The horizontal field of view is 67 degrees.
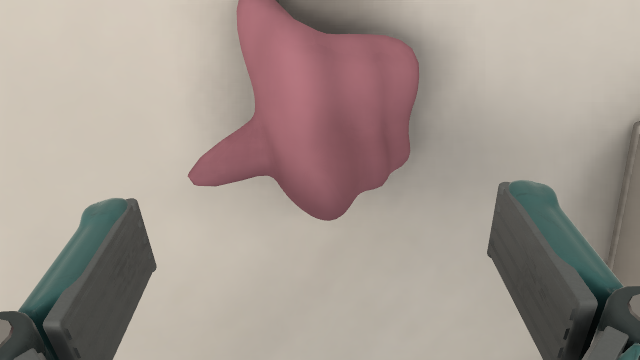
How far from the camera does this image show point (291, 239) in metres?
0.280

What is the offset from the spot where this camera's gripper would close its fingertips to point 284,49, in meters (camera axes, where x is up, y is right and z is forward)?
(0.055, -0.011, 0.021)

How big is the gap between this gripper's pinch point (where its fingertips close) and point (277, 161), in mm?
42

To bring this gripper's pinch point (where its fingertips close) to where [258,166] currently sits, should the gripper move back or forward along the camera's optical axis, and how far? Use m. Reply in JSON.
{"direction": "forward", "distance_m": 0.042}

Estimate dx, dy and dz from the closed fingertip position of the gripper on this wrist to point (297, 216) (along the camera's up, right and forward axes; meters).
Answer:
(-0.008, -0.012, 0.136)

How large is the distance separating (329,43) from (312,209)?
5.8 centimetres

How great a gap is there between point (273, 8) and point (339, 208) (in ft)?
0.250

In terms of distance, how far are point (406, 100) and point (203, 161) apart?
82 mm

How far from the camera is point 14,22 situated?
0.705ft

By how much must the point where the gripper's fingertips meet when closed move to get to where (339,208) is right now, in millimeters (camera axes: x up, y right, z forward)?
(2, 7, 34)

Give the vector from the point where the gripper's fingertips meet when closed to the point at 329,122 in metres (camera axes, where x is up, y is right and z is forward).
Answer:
(0.032, 0.004, 0.032)

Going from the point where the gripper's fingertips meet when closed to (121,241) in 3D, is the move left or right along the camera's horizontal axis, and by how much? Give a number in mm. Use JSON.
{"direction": "left", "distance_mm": 48}

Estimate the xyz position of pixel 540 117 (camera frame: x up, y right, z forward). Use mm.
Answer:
(31, 110, 241)

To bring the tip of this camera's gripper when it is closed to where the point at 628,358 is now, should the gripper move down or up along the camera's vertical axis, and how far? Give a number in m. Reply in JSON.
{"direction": "down", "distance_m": 0.017}

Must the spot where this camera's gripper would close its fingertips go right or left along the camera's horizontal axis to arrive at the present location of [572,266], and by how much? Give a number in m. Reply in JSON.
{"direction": "right", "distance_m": 0.052}

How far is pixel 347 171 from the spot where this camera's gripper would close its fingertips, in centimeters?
3.8

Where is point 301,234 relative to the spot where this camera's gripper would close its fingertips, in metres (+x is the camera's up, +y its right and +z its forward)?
(-0.019, -0.010, 0.143)

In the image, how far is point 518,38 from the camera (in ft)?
0.723

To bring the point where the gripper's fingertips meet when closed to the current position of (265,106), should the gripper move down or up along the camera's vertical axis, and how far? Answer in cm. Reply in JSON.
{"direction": "up", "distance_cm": 3.9}

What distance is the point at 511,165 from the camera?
0.838ft
